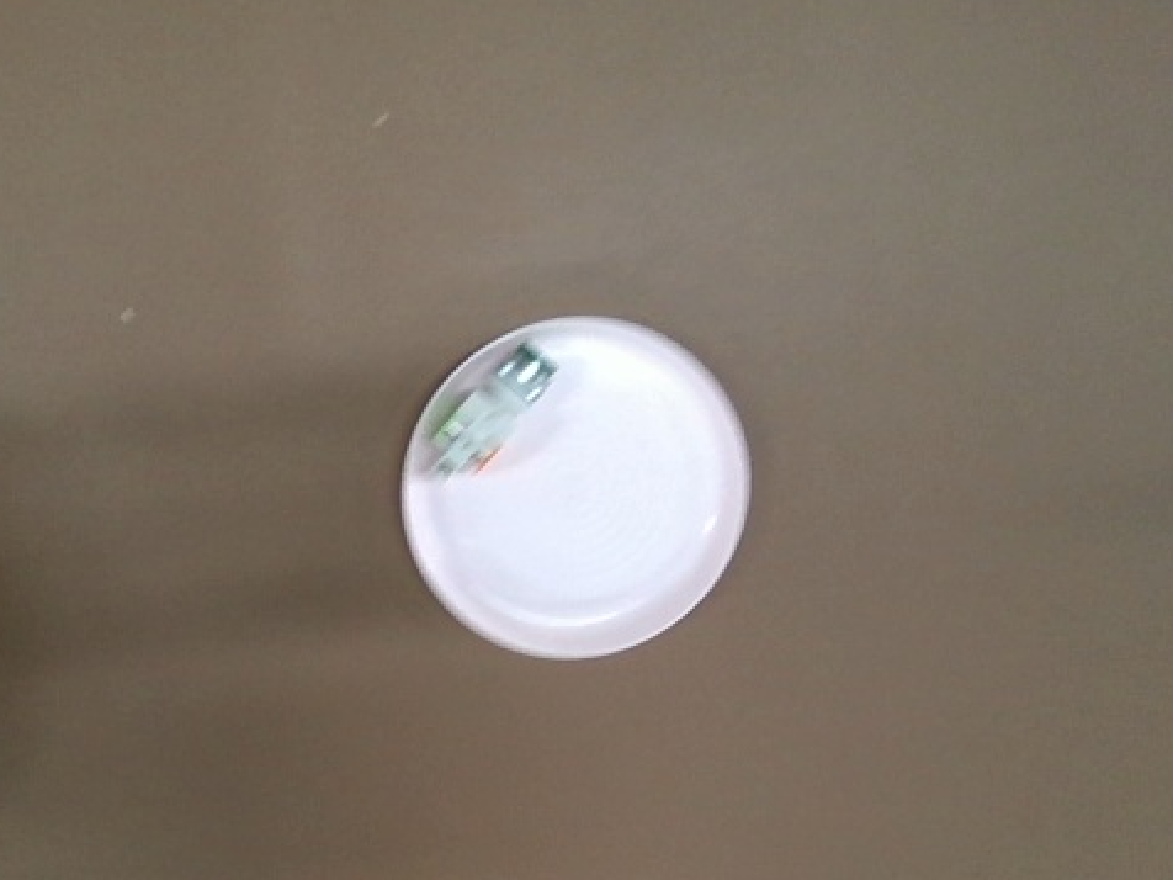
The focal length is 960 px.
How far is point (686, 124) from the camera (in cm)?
48.6
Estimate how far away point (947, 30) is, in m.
0.474
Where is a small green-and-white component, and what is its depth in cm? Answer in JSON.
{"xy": [481, 422], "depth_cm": 48.8}
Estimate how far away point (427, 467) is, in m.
0.514
